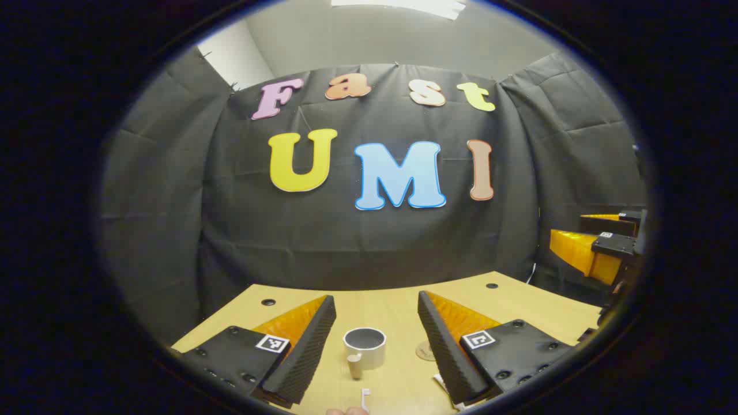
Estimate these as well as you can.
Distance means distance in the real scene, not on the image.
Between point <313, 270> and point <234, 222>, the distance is 43.8 cm.
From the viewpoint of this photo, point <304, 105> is 65.5 cm away.
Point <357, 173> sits 68.2 cm from the camera.
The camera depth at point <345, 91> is 64.7 cm.
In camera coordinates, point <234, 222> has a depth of 66.1 cm.
